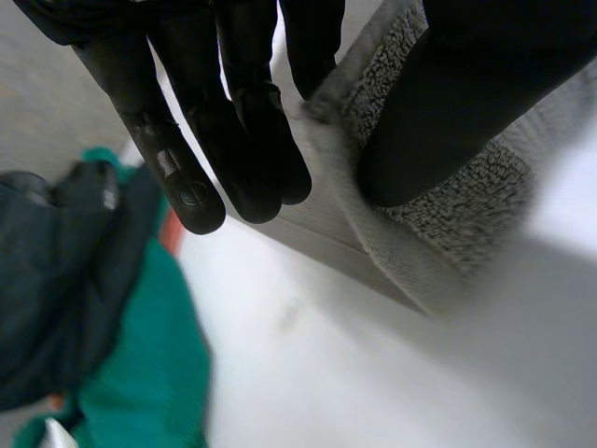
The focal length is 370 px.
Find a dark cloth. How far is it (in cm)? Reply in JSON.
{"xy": [76, 235], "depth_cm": 33.0}
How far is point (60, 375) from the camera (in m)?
0.358
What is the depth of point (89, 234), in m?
0.338
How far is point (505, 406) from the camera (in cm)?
20.5
